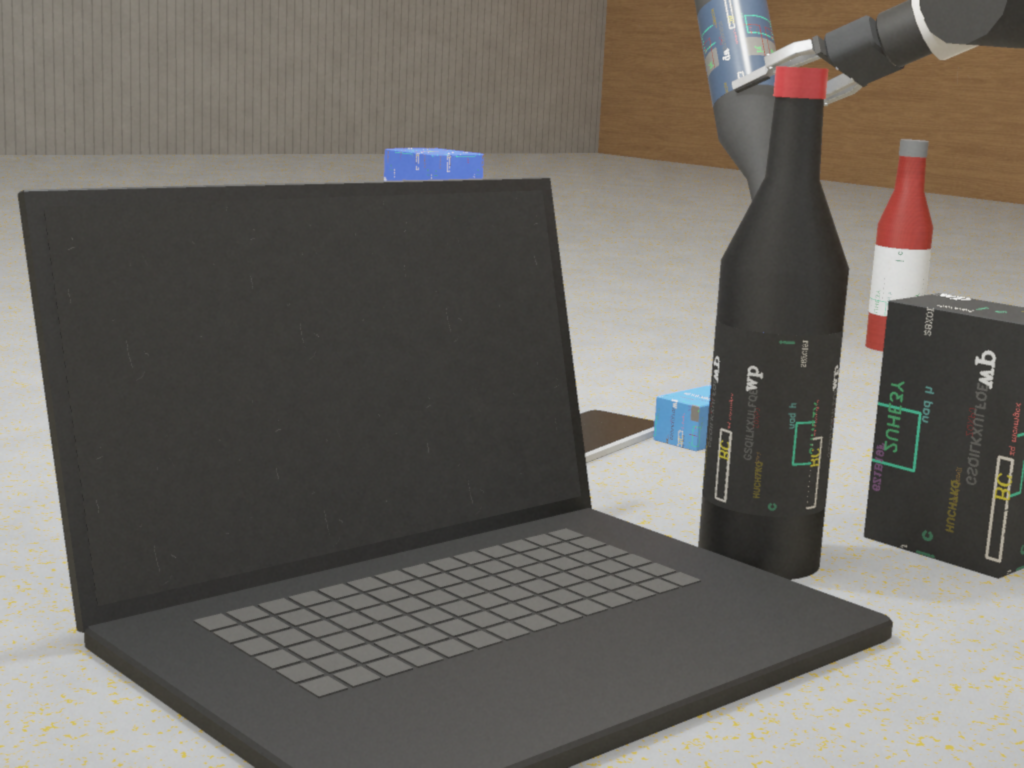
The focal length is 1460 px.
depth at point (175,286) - 77cm
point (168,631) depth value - 73cm
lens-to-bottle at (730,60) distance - 153cm
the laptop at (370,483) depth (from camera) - 85cm
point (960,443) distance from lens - 91cm
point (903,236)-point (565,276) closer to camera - point (903,236)
